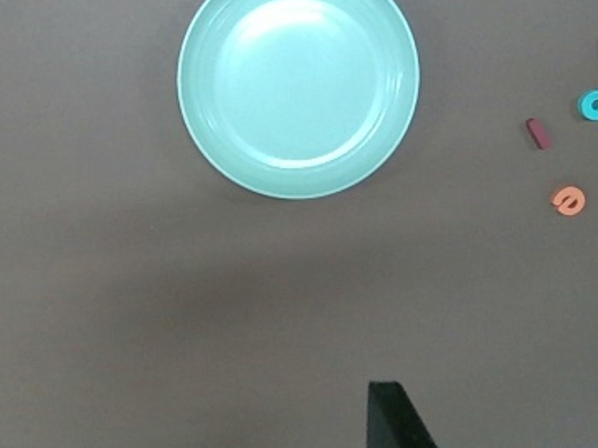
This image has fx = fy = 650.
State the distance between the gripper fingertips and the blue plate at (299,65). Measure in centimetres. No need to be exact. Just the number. 41
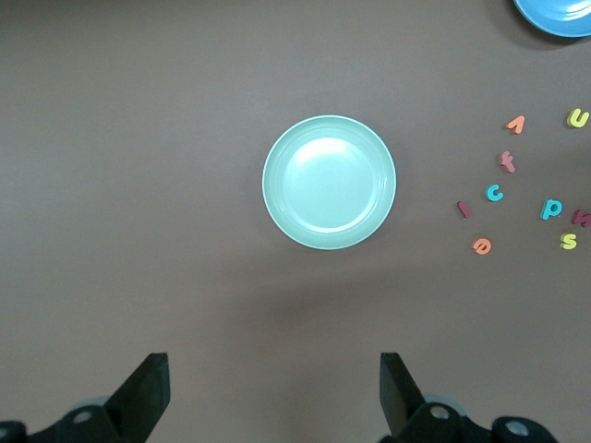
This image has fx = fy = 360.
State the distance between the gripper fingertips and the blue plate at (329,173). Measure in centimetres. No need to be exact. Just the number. 41
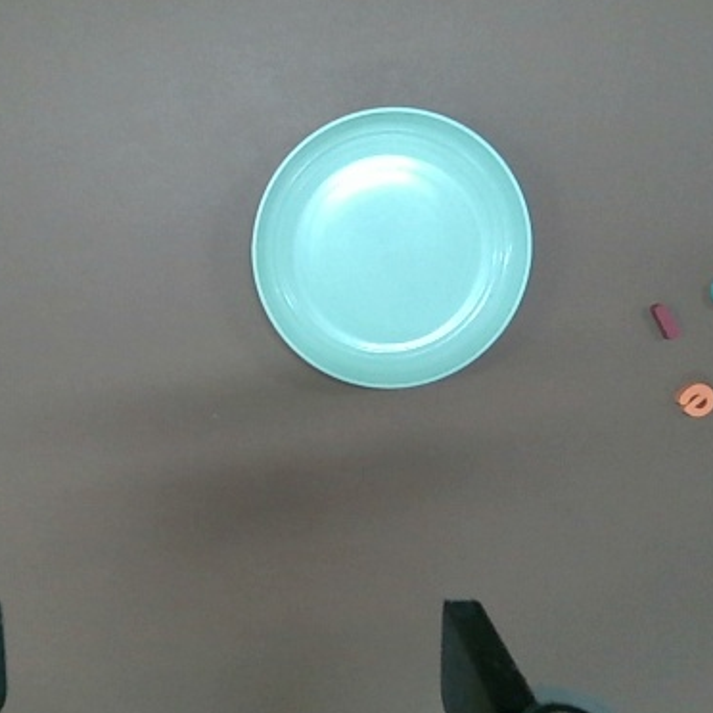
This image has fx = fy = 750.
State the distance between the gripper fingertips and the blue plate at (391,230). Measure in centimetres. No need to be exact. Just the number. 41
